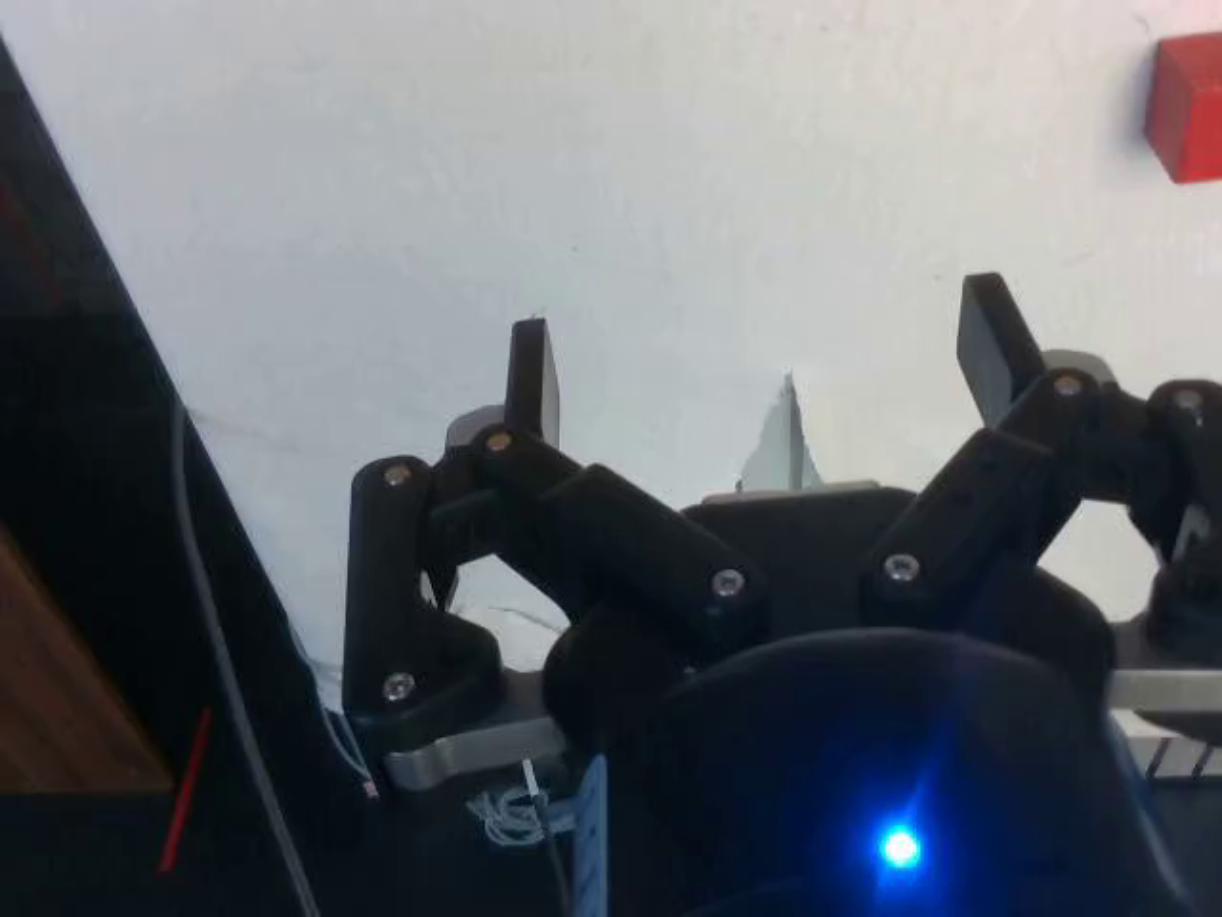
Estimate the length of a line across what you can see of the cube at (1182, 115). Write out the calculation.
Physical span: about 6.6 cm
Endpoints: (1182, 37), (1182, 182)
Apparent span = 182 - 37 = 145 px
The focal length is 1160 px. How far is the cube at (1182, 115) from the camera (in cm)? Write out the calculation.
Depth = focal length * physical span / apparent span = 1160 * 6.6 / 145 = 52.8 cm
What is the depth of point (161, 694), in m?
1.195
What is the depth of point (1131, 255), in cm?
63.2
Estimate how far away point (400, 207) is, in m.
0.622
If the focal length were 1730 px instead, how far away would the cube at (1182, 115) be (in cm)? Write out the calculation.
Depth = focal length * physical span / apparent span = 1730 * 6.6 / 145 = 78.7 cm
